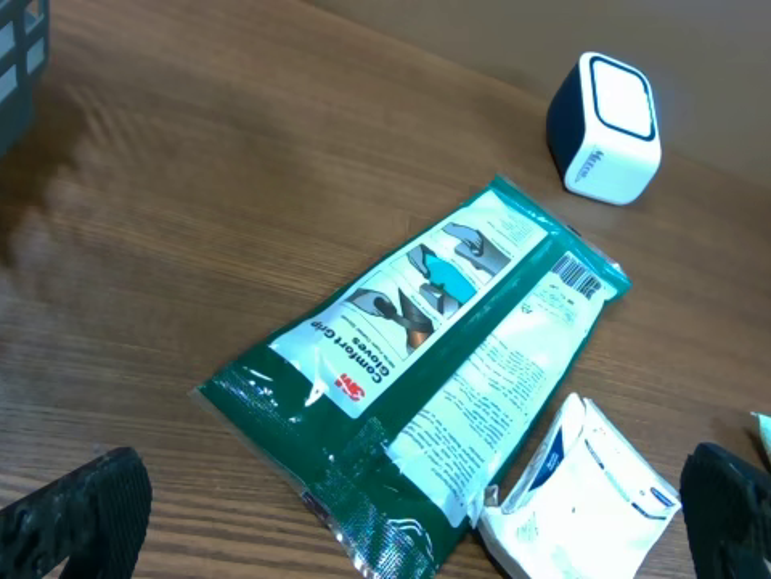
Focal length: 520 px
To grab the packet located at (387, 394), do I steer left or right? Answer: left
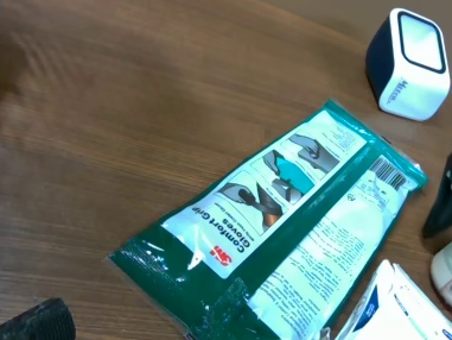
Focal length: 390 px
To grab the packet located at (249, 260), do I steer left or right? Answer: left
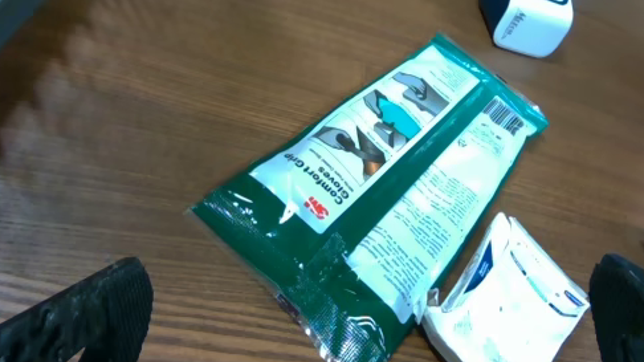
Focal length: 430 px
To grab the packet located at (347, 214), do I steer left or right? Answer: left
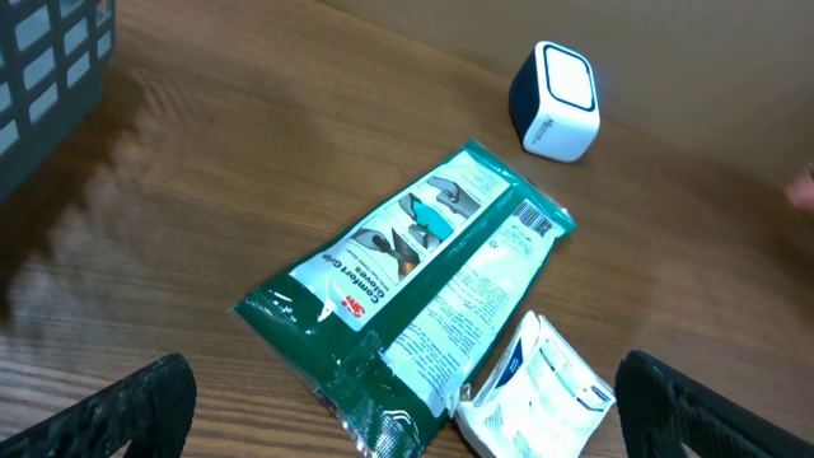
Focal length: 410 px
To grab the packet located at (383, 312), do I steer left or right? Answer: left
